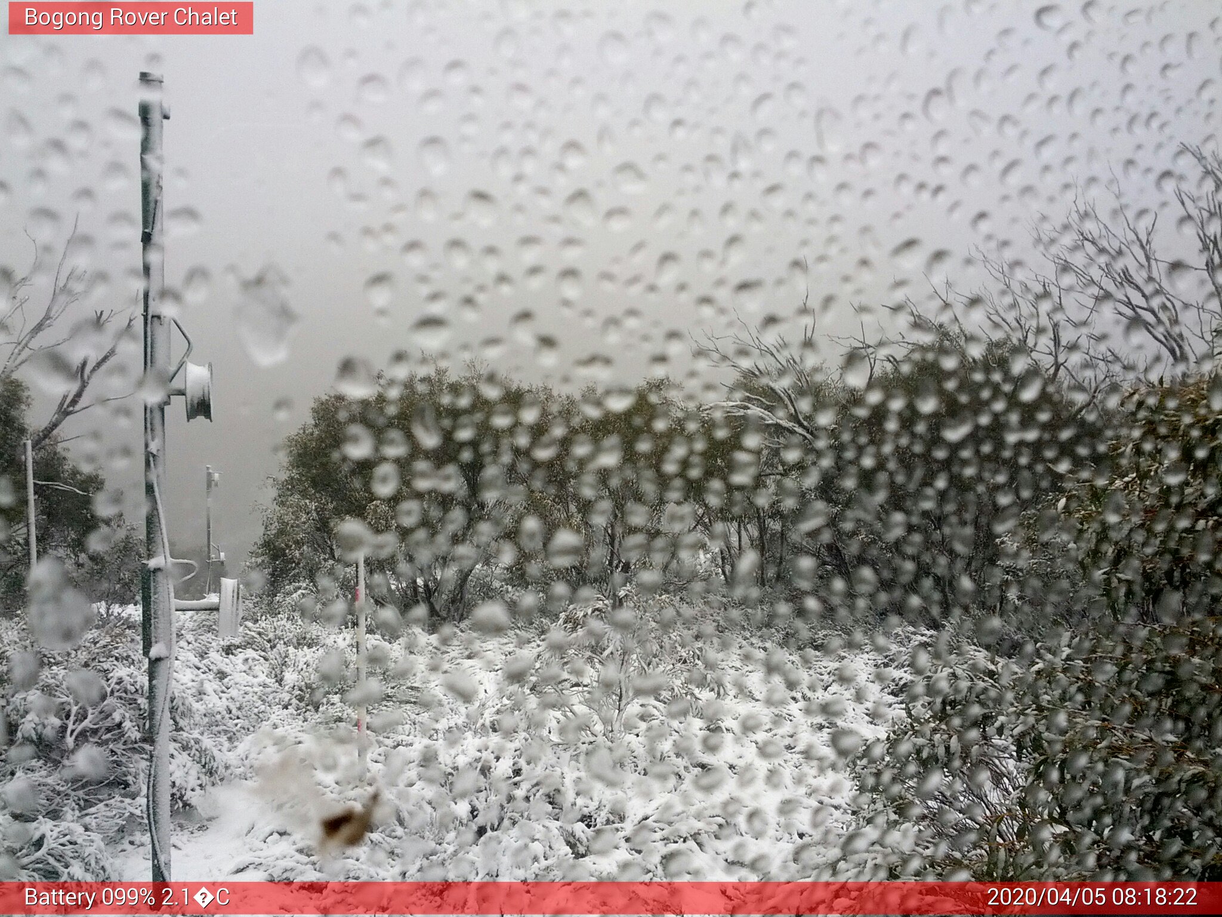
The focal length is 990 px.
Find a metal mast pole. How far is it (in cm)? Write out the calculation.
Position in the image: (151, 476)
Endpoints: (145, 72), (158, 879)
Apparent size = sqrt((158 - 145)^2 + (879 - 72)^2) = 807 px
Real size ≈ 397.6 cm
Distance = focal length * real size / apparent size = 990 * 397.6 / 807 = 487.8 cm
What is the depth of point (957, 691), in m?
5.30
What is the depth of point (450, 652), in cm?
689.9
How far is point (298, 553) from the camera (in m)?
6.24
